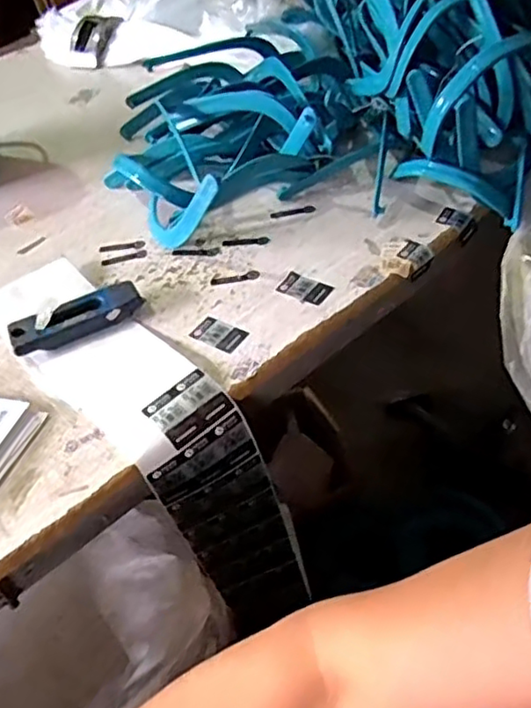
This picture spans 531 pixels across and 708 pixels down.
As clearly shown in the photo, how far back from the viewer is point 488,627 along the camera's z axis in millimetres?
259

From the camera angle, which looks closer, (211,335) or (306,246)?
(211,335)

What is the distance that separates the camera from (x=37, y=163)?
0.951m

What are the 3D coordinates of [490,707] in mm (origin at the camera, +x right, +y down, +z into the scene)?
(91, 142, 252)

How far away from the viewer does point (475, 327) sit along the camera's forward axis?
1283 mm

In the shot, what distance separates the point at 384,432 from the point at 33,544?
839 mm

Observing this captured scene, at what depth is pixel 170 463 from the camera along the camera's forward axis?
552mm

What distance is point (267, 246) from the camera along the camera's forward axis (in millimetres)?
734

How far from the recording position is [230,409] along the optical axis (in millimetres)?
575

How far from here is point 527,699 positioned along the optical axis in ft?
0.796

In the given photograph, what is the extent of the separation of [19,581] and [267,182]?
53.0 cm

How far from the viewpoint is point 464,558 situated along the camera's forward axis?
11.58 inches

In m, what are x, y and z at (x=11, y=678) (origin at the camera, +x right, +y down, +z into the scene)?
(-0.278, 0.355, 0.701)

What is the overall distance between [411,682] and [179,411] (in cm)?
33.4

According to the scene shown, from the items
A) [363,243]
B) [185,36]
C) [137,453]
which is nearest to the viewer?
[137,453]

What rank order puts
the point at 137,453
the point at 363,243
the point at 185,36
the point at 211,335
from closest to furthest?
the point at 137,453 → the point at 211,335 → the point at 363,243 → the point at 185,36

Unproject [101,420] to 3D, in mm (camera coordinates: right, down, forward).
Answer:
(-147, 60, 570)

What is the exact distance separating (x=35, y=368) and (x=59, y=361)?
0.024 meters

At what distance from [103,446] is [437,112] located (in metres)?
0.485

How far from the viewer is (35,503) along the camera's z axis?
1.702 ft

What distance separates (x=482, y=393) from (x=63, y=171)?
96.9 cm

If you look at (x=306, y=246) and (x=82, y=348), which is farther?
(x=306, y=246)
